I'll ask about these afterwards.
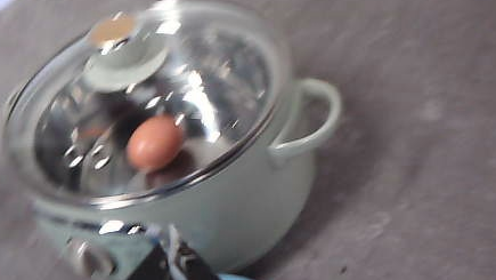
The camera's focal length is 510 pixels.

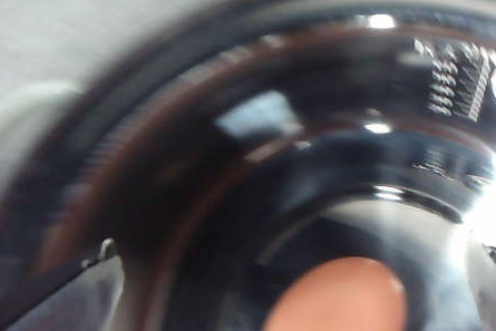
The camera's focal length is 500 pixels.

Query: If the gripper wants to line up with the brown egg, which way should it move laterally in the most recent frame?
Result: right
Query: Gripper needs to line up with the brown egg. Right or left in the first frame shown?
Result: left
